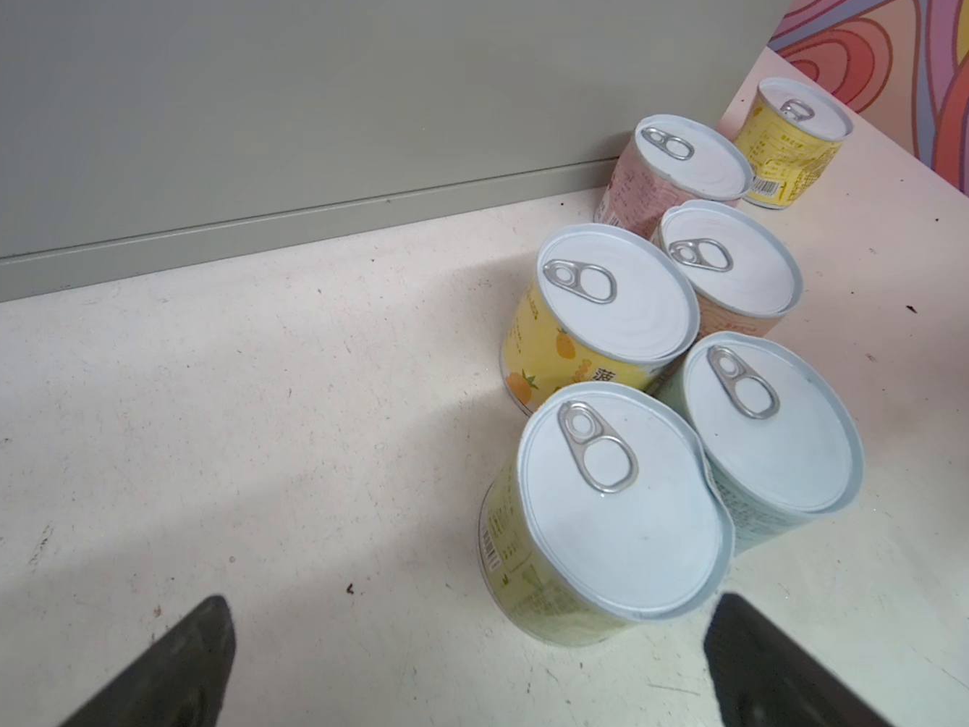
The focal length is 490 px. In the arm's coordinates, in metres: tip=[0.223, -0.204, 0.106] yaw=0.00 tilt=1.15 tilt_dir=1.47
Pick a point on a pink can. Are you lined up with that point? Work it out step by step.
Pink can: pixel (679, 162)
Spot straight below the gripper: (402, 689)
Error right in the picture ≈ 0.136 m
Error up in the picture ≈ 0.237 m
Picture right, in the arm's axes = (cos(yaw), sin(yaw)) = (cos(0.00), sin(0.00)) = (1.000, 0.000)
Picture up, in the arm's axes = (-sin(yaw), cos(yaw)) = (0.000, 1.000)
Move = error right × picture right + error up × picture up = 0.136 × (1.000, 0.000) + 0.237 × (0.000, 1.000) = (0.136, 0.237) m
New position = tip + move = (0.223, -0.204) + (0.136, 0.237) = (0.359, 0.033) m
Distance to move = √(0.136² + 0.237²) = 0.273 m
Lined up (within 0.02 m)? 0.273 ≥ 0.02, so no
